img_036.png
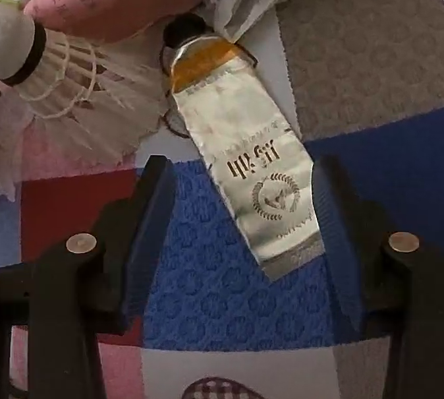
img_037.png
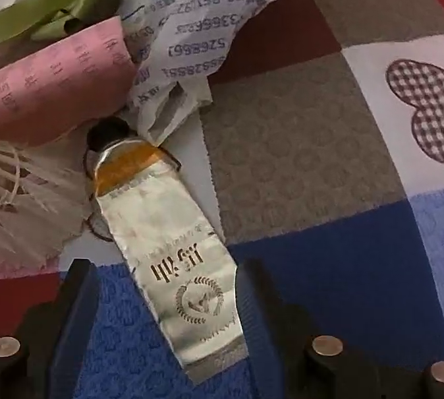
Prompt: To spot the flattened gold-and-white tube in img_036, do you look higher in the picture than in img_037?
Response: Yes.

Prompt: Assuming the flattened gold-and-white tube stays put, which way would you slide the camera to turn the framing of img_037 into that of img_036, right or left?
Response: Left.

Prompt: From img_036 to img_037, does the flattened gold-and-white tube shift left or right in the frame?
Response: Left.

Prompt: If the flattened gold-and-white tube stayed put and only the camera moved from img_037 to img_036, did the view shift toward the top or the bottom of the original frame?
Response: The bottom.

